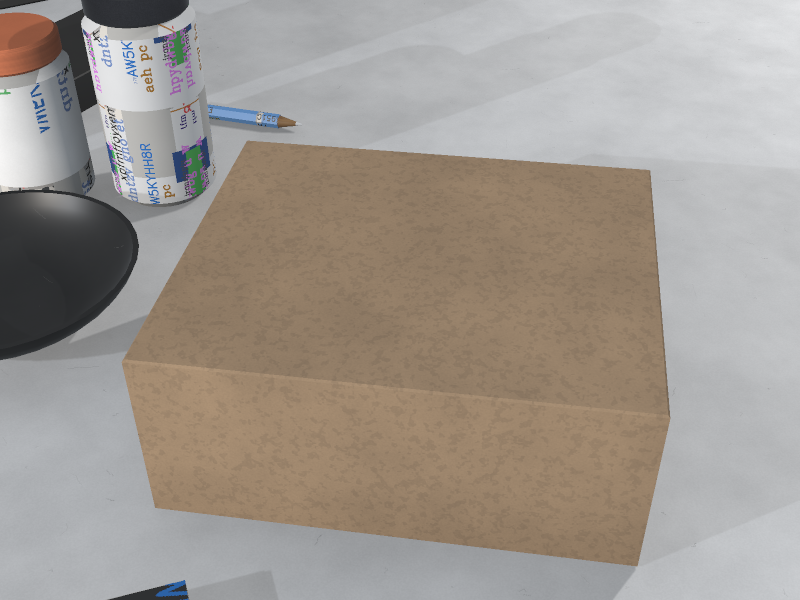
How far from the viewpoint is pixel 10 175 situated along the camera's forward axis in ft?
1.89

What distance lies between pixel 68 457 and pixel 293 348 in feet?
0.45

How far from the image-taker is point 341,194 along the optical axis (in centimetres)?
46.0

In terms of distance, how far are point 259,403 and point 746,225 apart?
343 mm

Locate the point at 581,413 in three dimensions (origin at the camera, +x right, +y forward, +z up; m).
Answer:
(0.063, 0.351, -0.040)

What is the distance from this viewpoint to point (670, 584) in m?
0.39

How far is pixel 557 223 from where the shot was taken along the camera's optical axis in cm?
44.1

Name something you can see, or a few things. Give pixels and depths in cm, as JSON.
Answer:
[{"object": "pencil", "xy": [249, 117], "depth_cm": 68.3}]

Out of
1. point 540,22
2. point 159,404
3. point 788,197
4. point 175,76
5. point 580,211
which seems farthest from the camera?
point 540,22

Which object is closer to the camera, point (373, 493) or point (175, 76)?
point (373, 493)

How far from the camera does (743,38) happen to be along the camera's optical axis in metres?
0.80

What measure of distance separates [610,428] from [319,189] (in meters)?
0.18

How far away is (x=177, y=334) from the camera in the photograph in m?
0.38

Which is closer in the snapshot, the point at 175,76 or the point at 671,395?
the point at 671,395

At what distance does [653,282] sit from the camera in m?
0.41

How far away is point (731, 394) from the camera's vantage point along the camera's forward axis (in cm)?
47.4

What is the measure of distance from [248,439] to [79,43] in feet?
1.50

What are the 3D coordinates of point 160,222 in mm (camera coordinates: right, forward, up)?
(-141, 592, 46)
